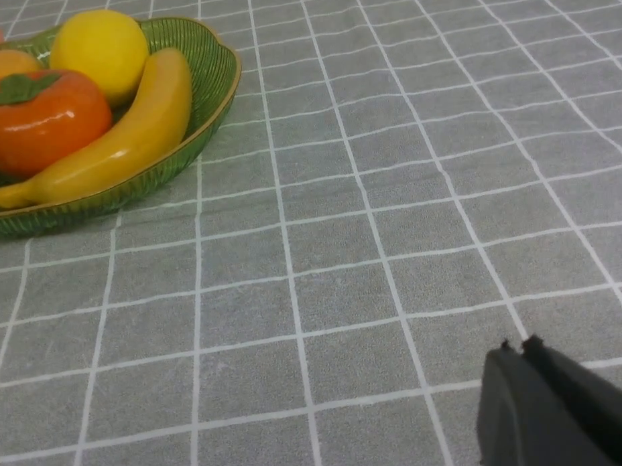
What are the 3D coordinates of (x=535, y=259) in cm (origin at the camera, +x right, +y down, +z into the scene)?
(10.6, 1.3, 29.3)

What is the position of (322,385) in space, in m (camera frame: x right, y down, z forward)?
(0.005, 0.064, 0.254)

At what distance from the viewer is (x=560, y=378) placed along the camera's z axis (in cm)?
9.7

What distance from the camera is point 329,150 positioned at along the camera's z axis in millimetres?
382

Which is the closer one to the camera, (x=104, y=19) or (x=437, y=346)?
(x=437, y=346)

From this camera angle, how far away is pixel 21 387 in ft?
0.892

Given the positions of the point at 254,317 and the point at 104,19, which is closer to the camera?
the point at 254,317

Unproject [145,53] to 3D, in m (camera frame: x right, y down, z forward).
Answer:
(-0.117, -0.127, 0.429)

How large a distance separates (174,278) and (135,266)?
2.6cm

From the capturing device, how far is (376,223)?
326 mm

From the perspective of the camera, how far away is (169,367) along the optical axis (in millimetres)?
271

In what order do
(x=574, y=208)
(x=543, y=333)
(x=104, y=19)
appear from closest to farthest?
(x=543, y=333), (x=574, y=208), (x=104, y=19)

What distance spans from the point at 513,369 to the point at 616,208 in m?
0.245

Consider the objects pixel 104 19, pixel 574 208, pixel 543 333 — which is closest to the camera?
pixel 543 333

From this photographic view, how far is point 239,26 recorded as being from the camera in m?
0.542

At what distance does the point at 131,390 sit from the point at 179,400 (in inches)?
0.95

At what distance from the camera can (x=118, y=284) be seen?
314 mm

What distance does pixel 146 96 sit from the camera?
1.226 ft

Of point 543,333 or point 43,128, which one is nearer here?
point 543,333

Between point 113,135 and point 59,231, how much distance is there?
2.60 inches

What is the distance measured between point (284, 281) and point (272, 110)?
0.169 m

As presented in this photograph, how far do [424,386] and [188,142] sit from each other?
18.2 centimetres

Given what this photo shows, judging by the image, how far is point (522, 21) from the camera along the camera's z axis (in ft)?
1.562
